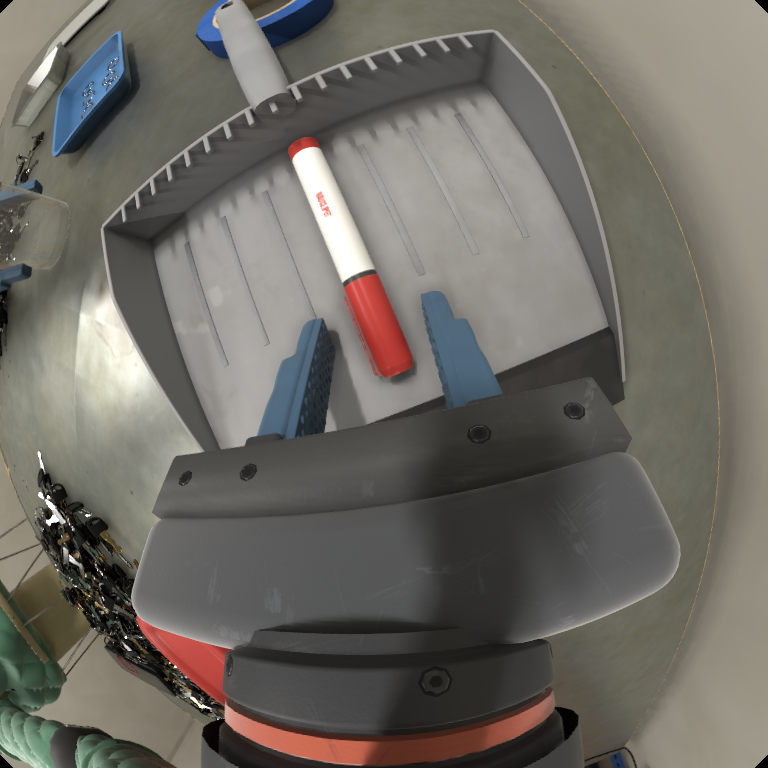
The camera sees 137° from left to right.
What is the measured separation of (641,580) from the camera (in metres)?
0.03

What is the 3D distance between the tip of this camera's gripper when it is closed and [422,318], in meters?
0.02

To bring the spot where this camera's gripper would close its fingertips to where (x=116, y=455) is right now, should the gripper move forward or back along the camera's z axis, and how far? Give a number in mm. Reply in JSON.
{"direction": "forward", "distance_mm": 50}

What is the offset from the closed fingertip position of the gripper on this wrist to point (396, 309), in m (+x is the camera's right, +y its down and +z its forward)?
(0.010, -0.008, 0.007)

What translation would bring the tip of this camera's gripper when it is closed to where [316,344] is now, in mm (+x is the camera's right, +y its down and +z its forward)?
(-24, 13, -21)

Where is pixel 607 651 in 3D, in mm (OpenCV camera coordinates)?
(229, 274, 189)

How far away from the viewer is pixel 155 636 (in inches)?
5.99

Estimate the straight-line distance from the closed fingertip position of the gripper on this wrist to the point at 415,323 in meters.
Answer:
0.02

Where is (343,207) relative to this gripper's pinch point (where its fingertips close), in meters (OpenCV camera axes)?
(-0.016, -0.056, -0.012)

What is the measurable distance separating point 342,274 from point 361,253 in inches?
0.52

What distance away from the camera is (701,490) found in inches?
6.15

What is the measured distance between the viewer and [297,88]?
10.1cm

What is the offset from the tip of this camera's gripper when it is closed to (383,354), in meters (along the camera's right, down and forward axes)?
(0.004, 0.016, -0.007)

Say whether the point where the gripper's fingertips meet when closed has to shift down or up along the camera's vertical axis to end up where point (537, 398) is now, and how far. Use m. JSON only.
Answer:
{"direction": "down", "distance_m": 0.032}

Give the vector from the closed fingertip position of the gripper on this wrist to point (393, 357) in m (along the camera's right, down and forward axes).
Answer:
(0.008, 0.017, -0.007)

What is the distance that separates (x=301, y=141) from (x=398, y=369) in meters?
0.13

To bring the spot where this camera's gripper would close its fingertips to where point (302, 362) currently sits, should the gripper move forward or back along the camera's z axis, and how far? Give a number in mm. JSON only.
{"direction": "back", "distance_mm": 31}

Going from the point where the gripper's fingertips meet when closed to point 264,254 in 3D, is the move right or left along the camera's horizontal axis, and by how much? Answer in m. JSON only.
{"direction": "left", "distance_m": 0.062}

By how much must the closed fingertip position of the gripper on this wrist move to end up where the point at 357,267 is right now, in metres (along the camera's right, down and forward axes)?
(-0.008, -0.024, -0.011)

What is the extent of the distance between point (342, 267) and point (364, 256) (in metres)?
0.01
